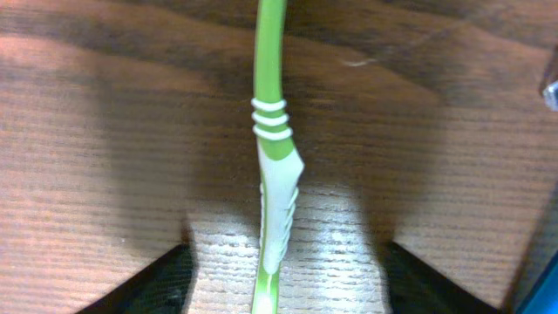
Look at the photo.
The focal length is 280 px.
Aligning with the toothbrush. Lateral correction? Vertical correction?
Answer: 0.0 inches right, 1.5 inches up
